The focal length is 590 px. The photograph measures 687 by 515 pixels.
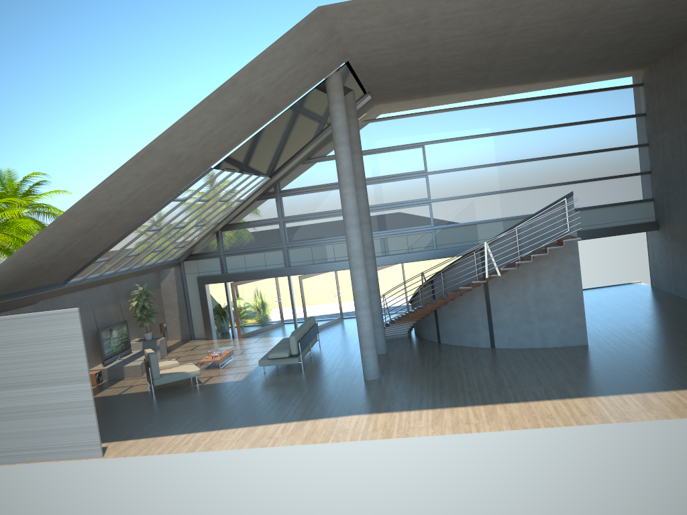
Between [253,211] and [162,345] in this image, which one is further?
[253,211]

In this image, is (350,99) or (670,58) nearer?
(350,99)

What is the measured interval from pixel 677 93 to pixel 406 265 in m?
23.2

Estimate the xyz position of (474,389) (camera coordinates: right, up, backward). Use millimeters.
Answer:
(2615, -2642, -11861)

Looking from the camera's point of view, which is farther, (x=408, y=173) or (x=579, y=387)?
(x=408, y=173)

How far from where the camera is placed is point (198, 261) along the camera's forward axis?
21.2 m

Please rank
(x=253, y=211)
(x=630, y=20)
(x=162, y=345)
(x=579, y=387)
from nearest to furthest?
1. (x=579, y=387)
2. (x=630, y=20)
3. (x=162, y=345)
4. (x=253, y=211)

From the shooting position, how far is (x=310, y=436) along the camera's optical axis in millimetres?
10479

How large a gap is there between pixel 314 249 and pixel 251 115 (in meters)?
8.29

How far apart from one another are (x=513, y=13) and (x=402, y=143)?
824 cm

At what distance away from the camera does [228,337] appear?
2109 cm

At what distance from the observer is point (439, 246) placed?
63.6 feet

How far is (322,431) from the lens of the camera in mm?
10663

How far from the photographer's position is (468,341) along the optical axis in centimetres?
1530

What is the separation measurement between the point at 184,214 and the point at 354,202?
5.10 metres

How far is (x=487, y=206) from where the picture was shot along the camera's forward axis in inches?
759

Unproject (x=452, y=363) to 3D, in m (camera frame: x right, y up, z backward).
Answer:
(2.57, -2.49, -14.02)

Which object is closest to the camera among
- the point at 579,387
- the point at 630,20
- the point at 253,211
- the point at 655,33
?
the point at 579,387

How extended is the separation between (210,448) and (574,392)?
264 inches

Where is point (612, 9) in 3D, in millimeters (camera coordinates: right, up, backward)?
(5306, 4897, -11720)

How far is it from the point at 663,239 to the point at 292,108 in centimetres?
1290

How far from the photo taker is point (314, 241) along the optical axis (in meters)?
19.9

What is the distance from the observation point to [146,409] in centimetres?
1349
